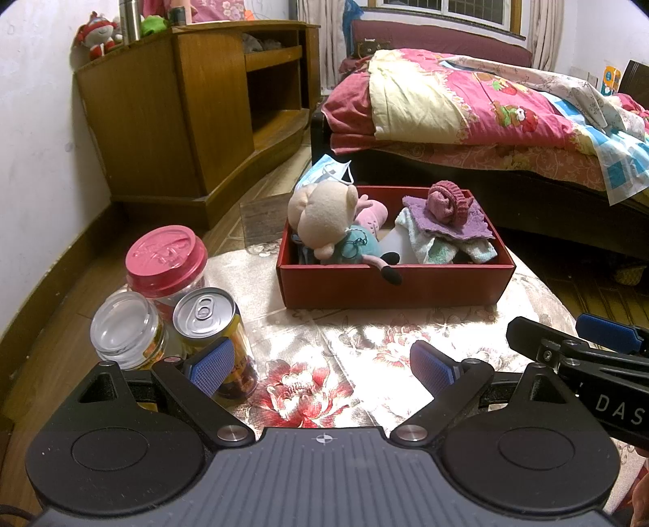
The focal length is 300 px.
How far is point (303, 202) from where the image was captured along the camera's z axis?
13.67 inches

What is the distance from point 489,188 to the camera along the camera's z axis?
1.889 feet

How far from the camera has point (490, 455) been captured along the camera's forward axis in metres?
0.05

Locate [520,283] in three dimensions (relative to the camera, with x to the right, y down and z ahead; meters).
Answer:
(0.293, 0.014, 0.385)

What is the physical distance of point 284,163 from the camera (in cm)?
126.8

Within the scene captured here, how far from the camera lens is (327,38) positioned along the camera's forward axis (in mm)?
2100

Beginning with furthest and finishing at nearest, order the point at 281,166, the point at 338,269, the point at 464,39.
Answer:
the point at 464,39, the point at 281,166, the point at 338,269

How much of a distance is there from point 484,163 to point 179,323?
614 millimetres

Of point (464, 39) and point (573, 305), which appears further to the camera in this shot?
point (464, 39)

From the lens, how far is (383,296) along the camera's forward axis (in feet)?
1.15

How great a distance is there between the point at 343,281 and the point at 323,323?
5.8 cm

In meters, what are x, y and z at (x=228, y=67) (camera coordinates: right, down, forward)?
(-0.291, -0.628, 0.735)

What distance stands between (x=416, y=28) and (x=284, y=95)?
1671 millimetres

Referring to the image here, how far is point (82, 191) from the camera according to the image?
0.76 m

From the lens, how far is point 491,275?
322mm

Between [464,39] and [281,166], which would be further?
[464,39]

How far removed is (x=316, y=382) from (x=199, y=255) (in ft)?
0.56
